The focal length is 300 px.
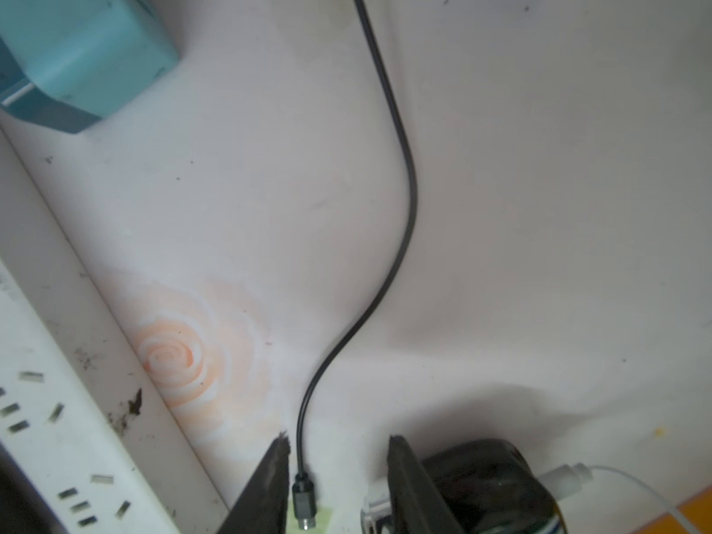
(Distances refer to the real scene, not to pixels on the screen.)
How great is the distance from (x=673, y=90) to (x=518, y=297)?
0.082 meters

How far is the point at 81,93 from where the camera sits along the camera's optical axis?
0.086 m

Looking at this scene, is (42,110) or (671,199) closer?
(42,110)

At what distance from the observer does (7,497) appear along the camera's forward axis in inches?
4.64

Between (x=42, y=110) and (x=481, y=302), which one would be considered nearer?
(x=42, y=110)

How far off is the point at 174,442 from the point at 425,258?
12.9cm

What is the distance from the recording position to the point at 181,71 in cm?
10.2

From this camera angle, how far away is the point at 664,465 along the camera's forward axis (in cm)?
14.5

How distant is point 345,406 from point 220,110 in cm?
12.0

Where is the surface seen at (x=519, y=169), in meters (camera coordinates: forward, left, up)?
(0.115, -0.060, 0.033)

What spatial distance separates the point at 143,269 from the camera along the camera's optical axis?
115 millimetres

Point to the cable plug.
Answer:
[303, 496]

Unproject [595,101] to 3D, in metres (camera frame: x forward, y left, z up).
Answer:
(0.112, -0.083, 0.054)

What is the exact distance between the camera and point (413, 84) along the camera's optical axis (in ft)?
0.352

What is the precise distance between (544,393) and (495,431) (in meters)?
0.027

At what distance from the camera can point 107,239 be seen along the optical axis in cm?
11.2

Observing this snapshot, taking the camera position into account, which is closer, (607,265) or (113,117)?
(113,117)

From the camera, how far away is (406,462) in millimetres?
78
